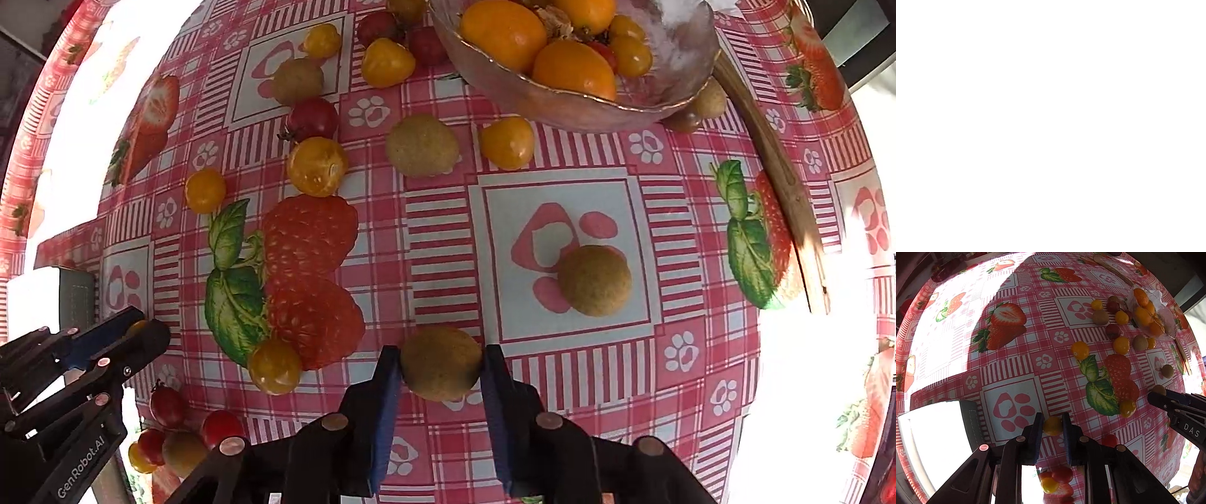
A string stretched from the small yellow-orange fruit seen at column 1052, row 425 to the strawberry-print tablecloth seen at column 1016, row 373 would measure 71 mm.
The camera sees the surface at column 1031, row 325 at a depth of 151 mm.
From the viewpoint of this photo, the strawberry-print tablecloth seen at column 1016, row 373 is 135 mm away.
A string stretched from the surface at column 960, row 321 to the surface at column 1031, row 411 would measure 194 mm.
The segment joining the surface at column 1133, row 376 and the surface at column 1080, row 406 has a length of 92 mm.
